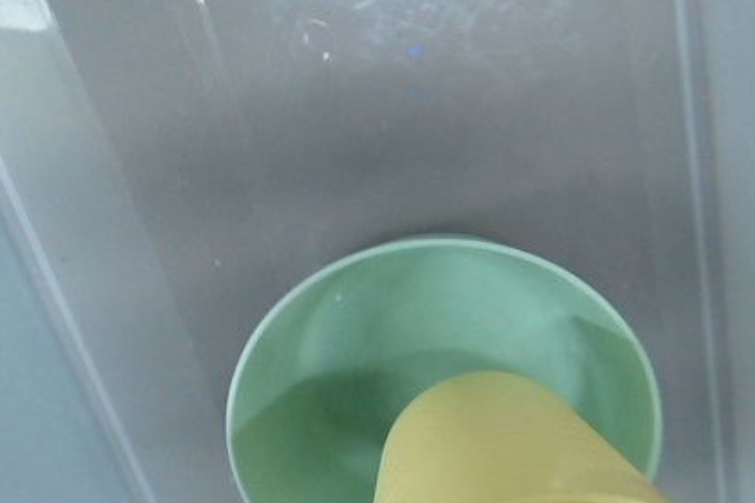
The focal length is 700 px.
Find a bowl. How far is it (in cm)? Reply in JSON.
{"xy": [410, 335], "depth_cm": 22.7}
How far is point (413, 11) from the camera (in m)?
0.194
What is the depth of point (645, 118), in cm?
20.3
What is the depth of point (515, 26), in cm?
19.5
